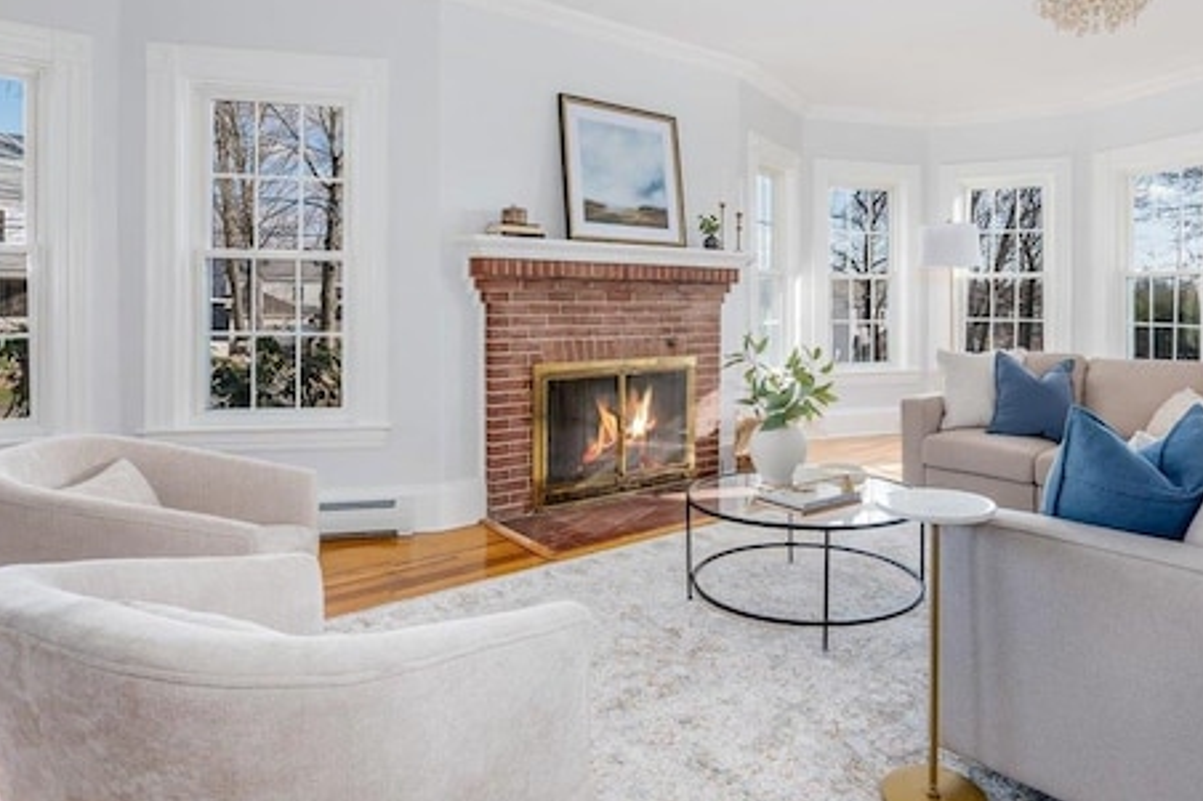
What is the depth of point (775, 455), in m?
3.03
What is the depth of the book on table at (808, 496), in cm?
291.6
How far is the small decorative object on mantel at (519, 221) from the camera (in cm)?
412.5
